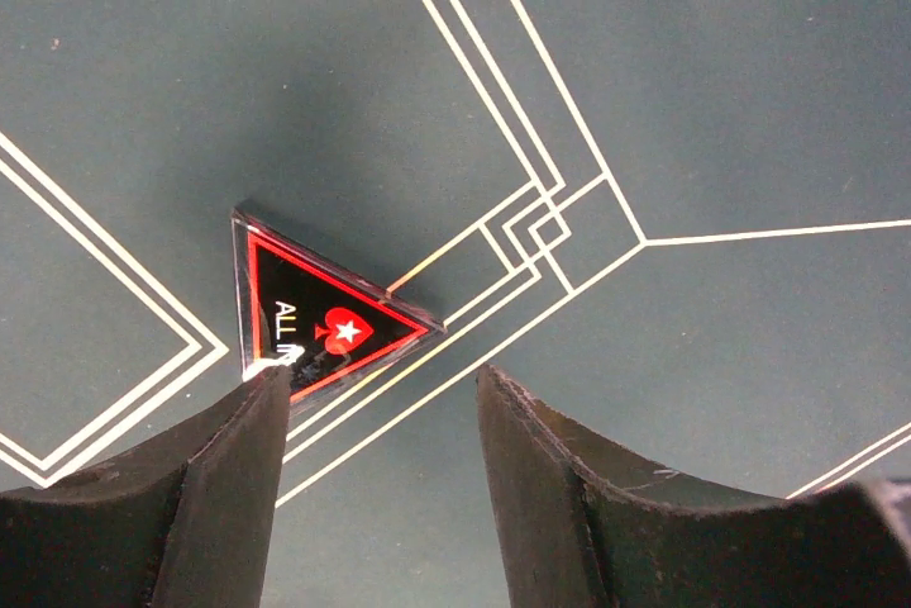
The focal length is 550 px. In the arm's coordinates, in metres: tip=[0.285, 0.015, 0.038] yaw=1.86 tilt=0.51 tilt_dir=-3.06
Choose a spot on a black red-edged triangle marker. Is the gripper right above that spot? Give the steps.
Black red-edged triangle marker: pixel (315, 309)
Going straight down, the gripper lands at: (372, 373)
Offset right in the picture ≈ -0.016 m
Offset up in the picture ≈ 0.023 m
Picture right, in the arm's axes = (cos(yaw), sin(yaw)) = (cos(1.86), sin(1.86)) = (-0.285, 0.958)
Picture up, in the arm's axes = (-sin(yaw), cos(yaw)) = (-0.958, -0.285)
Move = offset right * picture right + offset up * picture up = -0.016 * (-0.285, 0.958) + 0.023 * (-0.958, -0.285) = (-0.017, -0.022) m
Target = tip + move = (0.285, 0.015) + (-0.017, -0.022) = (0.268, -0.007) m
Distance to move = sqrt((-0.017)^2 + (-0.022)^2) = 0.028 m
Lined up (within 0.02 m)? 0.028 >= 0.02, so no
